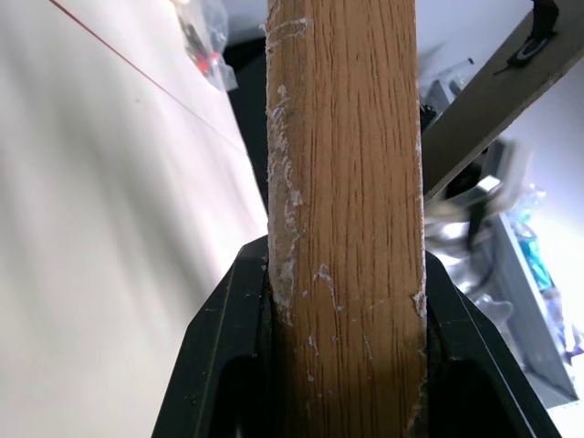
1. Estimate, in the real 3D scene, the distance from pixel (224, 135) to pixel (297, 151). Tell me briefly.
The distance from pixel (224, 135) to pixel (297, 151) is 59.3 cm.
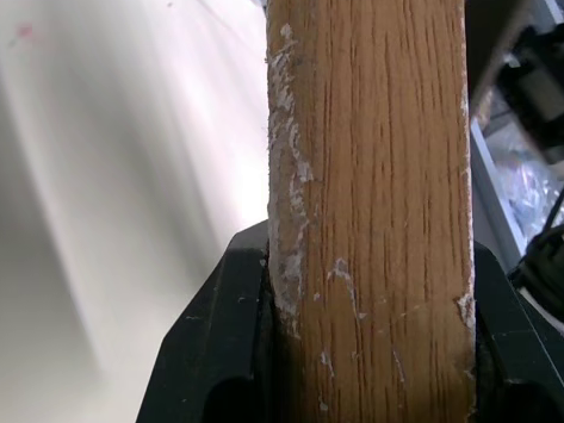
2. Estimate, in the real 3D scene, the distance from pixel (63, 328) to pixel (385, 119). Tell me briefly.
The distance from pixel (63, 328) to pixel (385, 119) is 12.6 cm.
